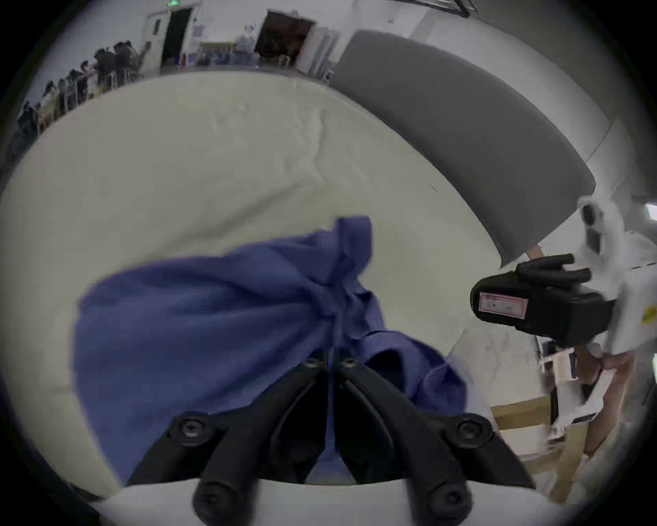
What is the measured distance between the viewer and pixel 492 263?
0.48 m

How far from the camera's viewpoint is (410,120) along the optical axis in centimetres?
65.8

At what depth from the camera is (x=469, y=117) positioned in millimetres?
457

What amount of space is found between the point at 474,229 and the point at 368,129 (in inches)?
19.30

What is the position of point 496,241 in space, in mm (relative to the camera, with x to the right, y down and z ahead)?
(614, -79, 538)

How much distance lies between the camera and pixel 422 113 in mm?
600

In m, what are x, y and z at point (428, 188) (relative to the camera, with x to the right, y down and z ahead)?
(0.290, -0.219, 0.494)

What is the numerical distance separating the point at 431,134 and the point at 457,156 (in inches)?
5.85

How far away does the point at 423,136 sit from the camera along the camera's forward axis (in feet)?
2.12

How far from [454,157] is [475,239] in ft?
1.15

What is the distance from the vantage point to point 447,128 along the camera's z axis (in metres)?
0.55

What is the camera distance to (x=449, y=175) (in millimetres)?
620

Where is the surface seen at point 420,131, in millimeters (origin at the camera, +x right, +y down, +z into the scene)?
(389, -560, 645)

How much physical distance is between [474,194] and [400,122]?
1.530ft

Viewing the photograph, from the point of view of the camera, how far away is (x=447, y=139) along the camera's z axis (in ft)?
1.86

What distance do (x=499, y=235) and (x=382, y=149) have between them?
515mm

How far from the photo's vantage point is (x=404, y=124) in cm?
69.0
